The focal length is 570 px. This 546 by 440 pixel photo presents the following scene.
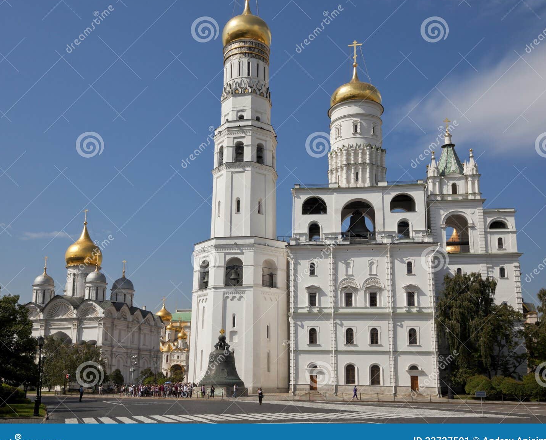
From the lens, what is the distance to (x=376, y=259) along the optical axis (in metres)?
42.2

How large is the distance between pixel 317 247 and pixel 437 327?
10166mm

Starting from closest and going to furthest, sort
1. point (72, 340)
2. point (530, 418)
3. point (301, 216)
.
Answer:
point (530, 418) < point (301, 216) < point (72, 340)

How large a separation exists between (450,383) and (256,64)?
2974cm

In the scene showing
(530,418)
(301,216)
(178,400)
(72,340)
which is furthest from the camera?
(72,340)

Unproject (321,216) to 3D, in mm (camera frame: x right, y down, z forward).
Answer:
(3748, -258, 44422)

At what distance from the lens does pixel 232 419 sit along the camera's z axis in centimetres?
2177

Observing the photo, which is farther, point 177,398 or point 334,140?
point 334,140

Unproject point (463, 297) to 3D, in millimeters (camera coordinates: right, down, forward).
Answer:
(12663, 5155, 38294)

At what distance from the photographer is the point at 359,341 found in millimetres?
40822

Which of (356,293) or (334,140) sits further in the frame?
(334,140)

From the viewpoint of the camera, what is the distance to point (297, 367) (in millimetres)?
40832

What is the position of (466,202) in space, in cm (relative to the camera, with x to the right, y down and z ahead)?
(1491, -134, 4408)

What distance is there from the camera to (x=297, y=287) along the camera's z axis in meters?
42.5

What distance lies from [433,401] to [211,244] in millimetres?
19845

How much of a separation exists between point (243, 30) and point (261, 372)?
28.3m

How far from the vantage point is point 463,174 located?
1804 inches

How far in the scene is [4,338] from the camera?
27.9 m

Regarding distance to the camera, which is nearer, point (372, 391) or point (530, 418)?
point (530, 418)

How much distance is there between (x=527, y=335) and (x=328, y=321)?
1351cm

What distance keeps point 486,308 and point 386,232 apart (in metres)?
8.89

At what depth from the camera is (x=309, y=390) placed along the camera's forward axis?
4012cm

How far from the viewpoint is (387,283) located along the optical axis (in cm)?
4158
